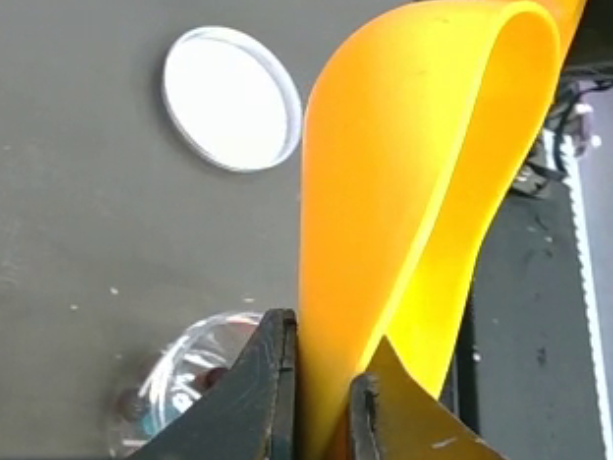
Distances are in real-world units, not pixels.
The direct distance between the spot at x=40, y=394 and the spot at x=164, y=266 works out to 8.5 centimeters.
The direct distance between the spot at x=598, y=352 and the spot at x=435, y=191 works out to 47.8 centimeters.
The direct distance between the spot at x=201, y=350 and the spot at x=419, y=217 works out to 23.0 centimeters.
